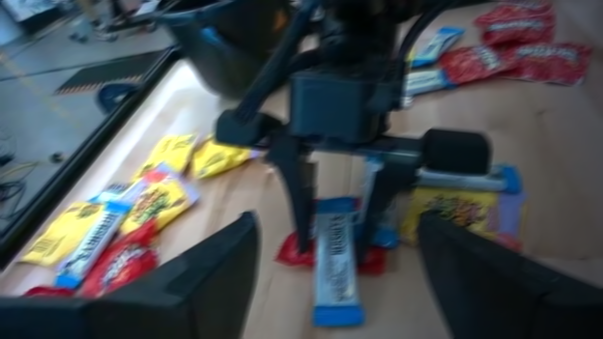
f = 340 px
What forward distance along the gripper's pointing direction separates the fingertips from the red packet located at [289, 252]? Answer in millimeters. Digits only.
129
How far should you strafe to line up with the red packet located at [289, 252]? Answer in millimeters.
left by 26
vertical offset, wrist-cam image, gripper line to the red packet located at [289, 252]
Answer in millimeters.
down by 97
